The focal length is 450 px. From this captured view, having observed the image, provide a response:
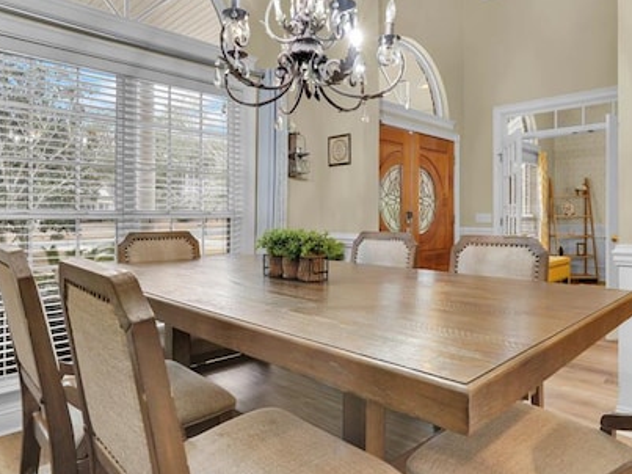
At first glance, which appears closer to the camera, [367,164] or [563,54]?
[367,164]

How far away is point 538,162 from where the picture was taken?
627cm

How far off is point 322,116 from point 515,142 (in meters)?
2.52

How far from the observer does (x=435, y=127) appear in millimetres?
5237

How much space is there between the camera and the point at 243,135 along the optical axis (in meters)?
3.43

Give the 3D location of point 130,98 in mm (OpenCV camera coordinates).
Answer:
(-1159, -882, 2906)

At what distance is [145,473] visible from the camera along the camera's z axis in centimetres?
78

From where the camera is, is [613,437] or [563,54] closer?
[613,437]

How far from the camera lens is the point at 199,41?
312cm

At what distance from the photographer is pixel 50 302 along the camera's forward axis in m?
2.73

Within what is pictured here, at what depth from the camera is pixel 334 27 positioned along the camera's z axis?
6.40 ft

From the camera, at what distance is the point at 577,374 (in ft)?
10.5

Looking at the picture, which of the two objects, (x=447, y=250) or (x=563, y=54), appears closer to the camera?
(x=563, y=54)

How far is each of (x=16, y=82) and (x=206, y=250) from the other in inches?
58.9

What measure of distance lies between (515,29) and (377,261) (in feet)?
13.2

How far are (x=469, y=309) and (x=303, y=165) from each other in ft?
8.67

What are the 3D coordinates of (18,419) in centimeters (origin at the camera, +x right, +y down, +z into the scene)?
(-159, 98, 258)

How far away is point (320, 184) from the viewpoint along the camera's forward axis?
394 cm

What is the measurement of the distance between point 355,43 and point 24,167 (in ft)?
6.26

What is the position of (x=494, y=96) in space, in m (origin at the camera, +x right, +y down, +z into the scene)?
(2.13, -1.67, 5.22)

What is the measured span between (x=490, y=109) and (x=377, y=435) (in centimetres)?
504

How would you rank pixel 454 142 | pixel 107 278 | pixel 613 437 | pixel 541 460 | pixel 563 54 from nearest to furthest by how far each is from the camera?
pixel 107 278, pixel 541 460, pixel 613 437, pixel 563 54, pixel 454 142

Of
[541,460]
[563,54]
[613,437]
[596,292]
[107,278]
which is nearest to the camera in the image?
[107,278]
